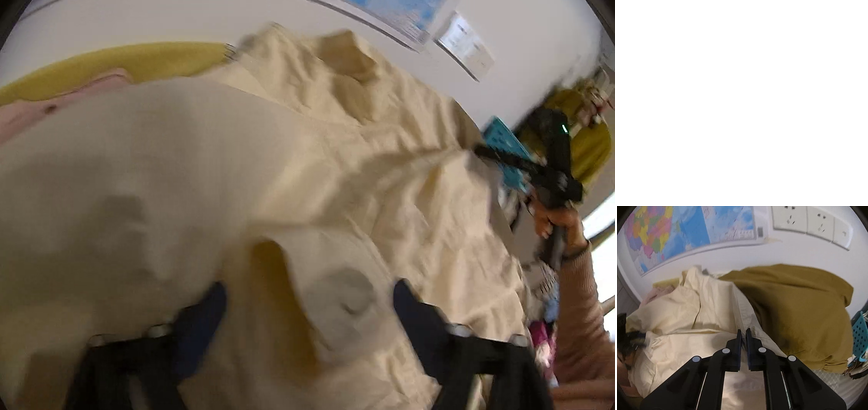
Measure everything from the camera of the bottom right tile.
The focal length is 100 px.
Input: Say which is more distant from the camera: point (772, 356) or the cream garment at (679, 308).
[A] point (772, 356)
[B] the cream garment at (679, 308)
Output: B
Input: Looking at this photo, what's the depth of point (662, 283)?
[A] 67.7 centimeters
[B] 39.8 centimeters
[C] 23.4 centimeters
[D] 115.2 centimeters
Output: B
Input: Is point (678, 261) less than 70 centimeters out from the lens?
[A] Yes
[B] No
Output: A
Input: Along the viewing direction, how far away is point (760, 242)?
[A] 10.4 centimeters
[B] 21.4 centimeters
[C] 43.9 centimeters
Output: B
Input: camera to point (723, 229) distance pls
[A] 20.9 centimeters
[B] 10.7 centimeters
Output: A
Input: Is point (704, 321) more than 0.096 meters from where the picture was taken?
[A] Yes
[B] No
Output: A
